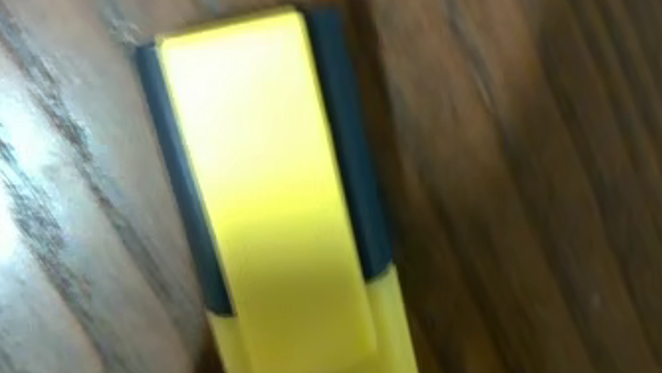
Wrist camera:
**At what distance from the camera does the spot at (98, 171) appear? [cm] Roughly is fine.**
9 cm

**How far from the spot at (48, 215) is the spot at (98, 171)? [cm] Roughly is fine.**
1 cm

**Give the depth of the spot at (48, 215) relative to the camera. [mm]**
88 mm

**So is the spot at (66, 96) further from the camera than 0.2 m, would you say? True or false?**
false

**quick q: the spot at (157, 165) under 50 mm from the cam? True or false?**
false

